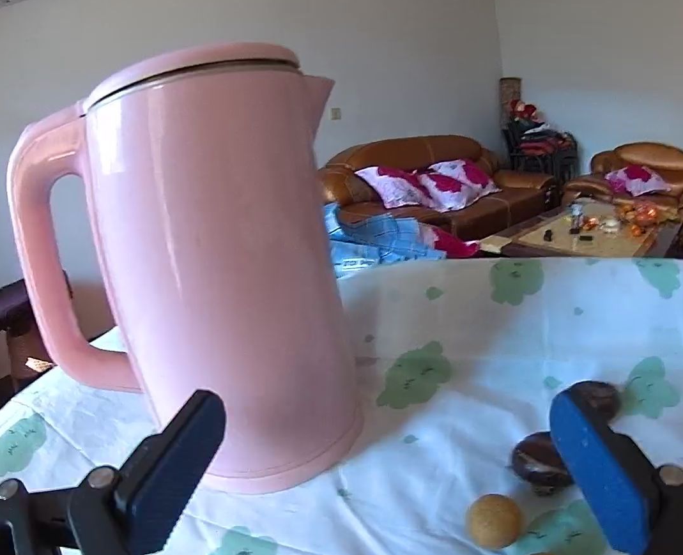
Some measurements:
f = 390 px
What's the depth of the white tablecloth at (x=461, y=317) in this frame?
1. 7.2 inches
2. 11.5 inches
2
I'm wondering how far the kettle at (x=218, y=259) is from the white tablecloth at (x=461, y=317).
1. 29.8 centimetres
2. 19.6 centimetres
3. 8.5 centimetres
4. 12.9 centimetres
2
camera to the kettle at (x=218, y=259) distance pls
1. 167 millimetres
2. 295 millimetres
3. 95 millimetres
1
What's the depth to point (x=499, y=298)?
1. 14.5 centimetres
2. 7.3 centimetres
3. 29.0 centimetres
3
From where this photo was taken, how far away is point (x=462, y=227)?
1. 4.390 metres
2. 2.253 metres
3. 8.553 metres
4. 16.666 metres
2
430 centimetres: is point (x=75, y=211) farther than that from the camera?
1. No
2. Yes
1
